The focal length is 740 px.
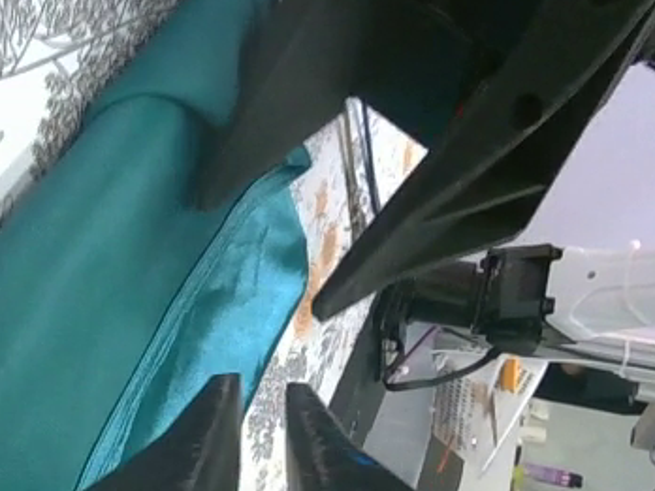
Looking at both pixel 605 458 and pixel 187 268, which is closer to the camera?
pixel 187 268

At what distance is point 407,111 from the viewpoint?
10.37 inches

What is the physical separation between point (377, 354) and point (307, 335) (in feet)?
0.73

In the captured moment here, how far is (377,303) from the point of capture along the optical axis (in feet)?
1.99

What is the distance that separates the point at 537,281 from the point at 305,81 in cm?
42.6

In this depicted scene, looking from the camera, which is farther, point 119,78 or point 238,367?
point 238,367

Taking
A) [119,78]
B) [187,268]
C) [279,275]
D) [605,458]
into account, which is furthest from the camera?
[605,458]

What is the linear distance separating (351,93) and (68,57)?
0.368 ft

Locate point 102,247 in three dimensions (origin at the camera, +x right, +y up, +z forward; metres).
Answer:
(-0.058, 0.000, 0.186)

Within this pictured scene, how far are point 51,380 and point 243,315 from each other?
0.393 feet

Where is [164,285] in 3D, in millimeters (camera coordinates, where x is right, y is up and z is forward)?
(-51, -12, 229)

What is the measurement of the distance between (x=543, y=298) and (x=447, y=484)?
892 mm

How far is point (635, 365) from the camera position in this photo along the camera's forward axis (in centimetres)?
93.2

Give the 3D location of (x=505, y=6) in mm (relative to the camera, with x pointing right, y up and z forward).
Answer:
(49, 66, 215)

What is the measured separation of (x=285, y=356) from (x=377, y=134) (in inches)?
7.52

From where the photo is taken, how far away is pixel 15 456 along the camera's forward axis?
162 millimetres

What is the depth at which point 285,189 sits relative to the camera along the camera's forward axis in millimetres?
298

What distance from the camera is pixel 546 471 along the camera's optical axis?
295.3cm

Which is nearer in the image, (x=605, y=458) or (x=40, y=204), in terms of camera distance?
(x=40, y=204)

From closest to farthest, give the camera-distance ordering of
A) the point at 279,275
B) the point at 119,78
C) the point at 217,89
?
the point at 119,78, the point at 217,89, the point at 279,275

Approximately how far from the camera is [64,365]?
178mm

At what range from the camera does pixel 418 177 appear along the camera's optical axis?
206mm

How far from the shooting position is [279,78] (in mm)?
222
